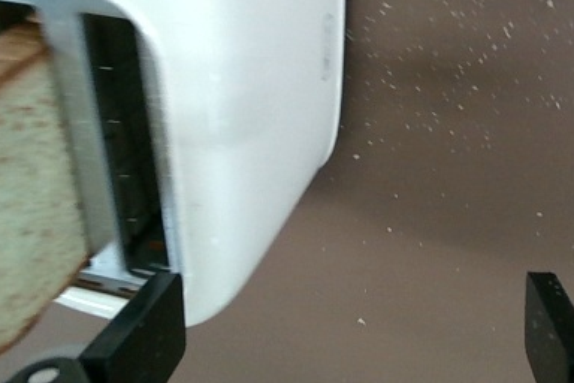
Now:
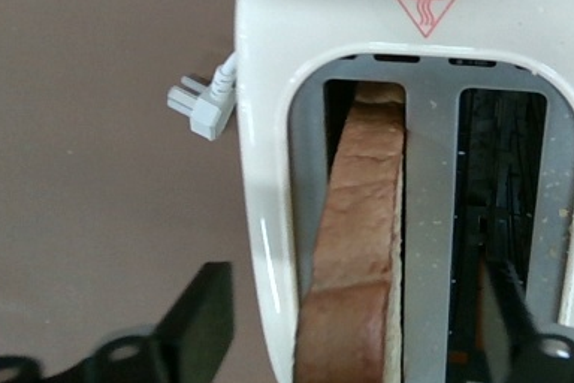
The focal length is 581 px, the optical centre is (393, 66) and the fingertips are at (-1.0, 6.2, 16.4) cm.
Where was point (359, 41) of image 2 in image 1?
out of view
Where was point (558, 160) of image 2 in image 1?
[153, 76]
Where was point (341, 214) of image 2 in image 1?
out of view
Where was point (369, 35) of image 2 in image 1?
out of view
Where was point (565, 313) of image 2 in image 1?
[178, 203]
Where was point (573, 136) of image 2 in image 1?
[153, 56]
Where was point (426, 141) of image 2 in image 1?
[64, 54]
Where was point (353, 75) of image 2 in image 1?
out of view
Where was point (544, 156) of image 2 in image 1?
[143, 72]
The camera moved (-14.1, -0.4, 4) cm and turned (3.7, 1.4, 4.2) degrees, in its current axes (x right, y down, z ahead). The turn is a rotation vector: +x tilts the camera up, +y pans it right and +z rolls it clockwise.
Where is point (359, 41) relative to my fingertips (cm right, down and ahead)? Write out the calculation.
Match in image 1: out of view, so can't triangulate
Estimated depth ≈ 16.2 cm
Right of the camera = (x - centre x) * depth / focal length = (359 - 393) * 16.2 / 581 = -0.9 cm
Down from the camera = (y - centre y) * depth / focal length = (41 - 66) * 16.2 / 581 = -0.7 cm
Offset = (right, down, depth) - fingertips = (-0.9, -0.7, 16.2) - (-1.0, 6.2, 16.4) = (0.1, -6.9, -0.2) cm
If I closed now, would that point be between the fingertips? no
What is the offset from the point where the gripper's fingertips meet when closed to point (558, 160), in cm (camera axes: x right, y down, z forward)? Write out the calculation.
Match in image 1: (153, 76)
Lens distortion: small
With the camera's turn undone = (153, 76) rotated by (-3.7, -1.4, -4.2) degrees = (138, 132)
Disparity in x = 138 - 558 = -420 px
Pixels from centre = 138 - 393 = -255 px
Depth = (focal length * move right - pixels from centre * move ahead) / disparity = (581 * (-14.1) - (-255) * 4) / (-420) = (-8192.1 - (-1020)) / (-420) = -7172.1 / (-420) = 17.1 cm
Right of the camera = (x - centre x) * depth / focal length = (558 - 393) * 17.1 / 581 = 4.9 cm
Down from the camera = (y - centre y) * depth / focal length = (160 - 66) * 17.1 / 581 = 2.8 cm
Offset = (right, down, depth) - fingertips = (4.9, 2.8, 17.1) - (-1.0, 6.2, 16.4) = (5.9, -3.4, 0.7) cm
If I closed now, would that point be between the fingertips? no
